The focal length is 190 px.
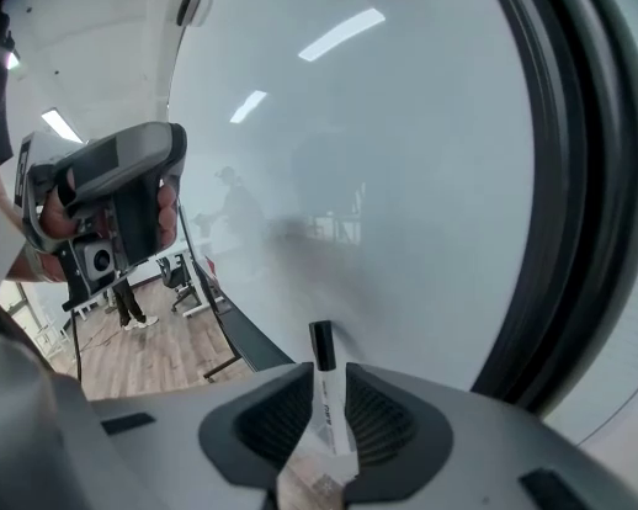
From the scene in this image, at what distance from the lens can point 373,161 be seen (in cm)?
8.8

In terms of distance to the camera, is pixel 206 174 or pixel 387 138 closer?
pixel 387 138

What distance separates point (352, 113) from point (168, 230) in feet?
0.48

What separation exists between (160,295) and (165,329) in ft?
3.37

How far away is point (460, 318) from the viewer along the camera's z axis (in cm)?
7.4

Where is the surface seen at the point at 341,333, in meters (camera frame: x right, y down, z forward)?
(0.019, 0.065, 0.146)

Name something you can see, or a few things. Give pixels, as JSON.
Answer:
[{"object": "whiteboard marker", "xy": [327, 392]}]

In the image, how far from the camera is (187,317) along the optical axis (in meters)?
2.08

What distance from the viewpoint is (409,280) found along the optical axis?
9.1 centimetres

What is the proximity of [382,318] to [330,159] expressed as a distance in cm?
10.4

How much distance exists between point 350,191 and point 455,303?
0.267 feet

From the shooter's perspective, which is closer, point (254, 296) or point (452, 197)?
point (452, 197)

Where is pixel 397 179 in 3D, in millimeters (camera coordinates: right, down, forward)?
(37, -37, 82)

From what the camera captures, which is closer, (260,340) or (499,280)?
(499,280)

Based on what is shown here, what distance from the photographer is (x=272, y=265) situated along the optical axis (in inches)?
7.93

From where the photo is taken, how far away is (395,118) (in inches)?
2.85

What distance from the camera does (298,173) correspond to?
0.13 metres

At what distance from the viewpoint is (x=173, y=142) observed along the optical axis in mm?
84
